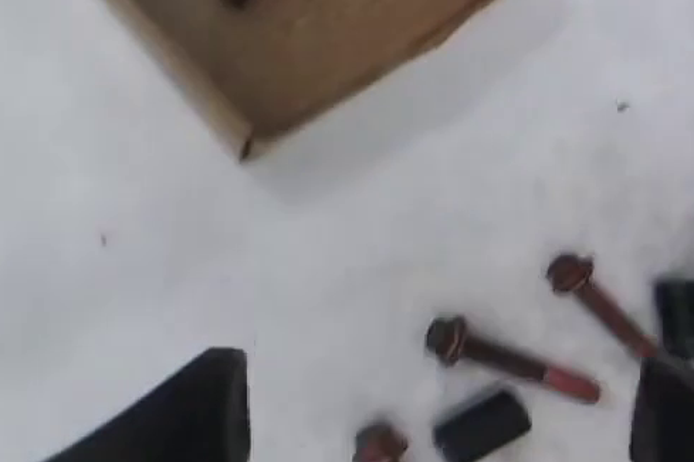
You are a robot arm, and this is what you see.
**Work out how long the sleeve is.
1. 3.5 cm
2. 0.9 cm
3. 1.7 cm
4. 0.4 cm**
1. 3.5 cm

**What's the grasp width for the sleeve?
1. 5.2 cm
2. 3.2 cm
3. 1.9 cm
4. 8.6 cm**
3. 1.9 cm

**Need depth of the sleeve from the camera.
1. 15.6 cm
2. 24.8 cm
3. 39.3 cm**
2. 24.8 cm

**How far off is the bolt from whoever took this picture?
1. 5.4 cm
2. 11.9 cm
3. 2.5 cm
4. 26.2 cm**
4. 26.2 cm

